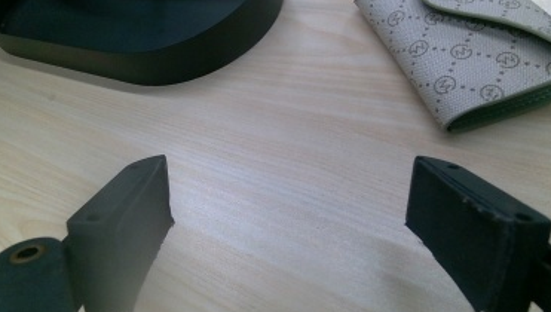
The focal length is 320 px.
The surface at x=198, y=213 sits 6.2in from the camera.
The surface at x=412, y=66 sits 6.3in from the camera.
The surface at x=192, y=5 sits 9.6in from the camera.
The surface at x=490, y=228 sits 2.7in from the camera.
